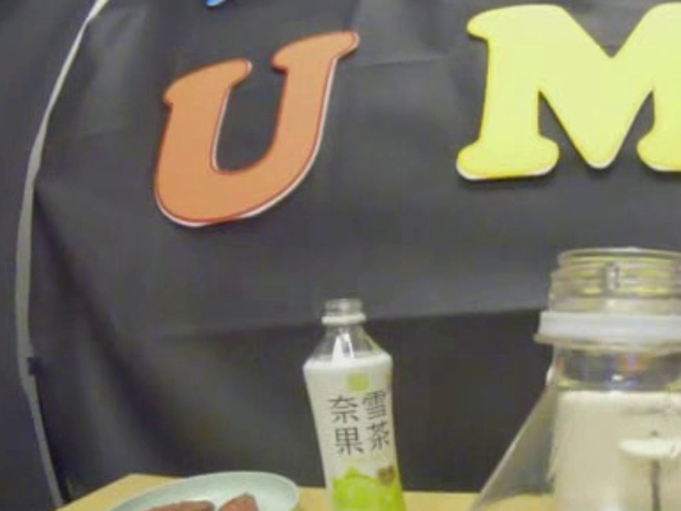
The range from the camera to the spot at x=450, y=6 is 690 millimeters.
A straight line from the spot at x=405, y=400 to the spot at x=490, y=280 would be 172 millimeters long.
From where the picture was taken, the spot at x=490, y=280 is about 579 millimeters away.
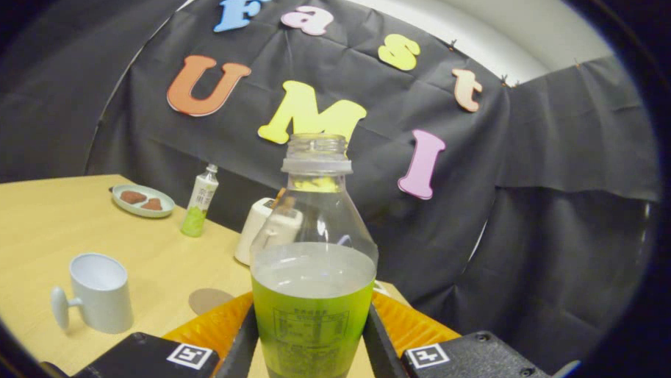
The range from the camera to the spot at x=306, y=136 is 105 millimeters.
A straight line from the spot at x=306, y=136 to the spot at x=166, y=330 would be 337 millimeters long.
From where the picture was taken, the spot at x=166, y=330 is about 197 millimeters away.
